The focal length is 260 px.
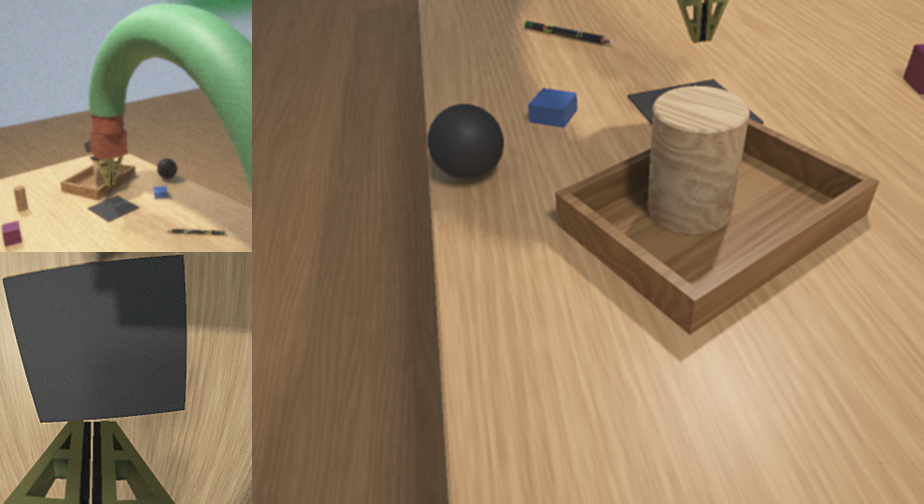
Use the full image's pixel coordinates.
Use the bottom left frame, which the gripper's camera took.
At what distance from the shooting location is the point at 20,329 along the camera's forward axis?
0.423ft

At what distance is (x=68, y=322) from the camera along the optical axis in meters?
0.129

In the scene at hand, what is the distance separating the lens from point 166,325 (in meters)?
0.133

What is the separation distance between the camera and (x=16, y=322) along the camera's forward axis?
0.127 metres

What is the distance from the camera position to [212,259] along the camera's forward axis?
0.119 metres

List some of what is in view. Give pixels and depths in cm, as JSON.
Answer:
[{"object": "tile", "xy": [102, 337], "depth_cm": 13.4}]

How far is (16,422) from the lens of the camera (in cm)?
16.2

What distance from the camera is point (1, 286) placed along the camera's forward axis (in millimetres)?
119
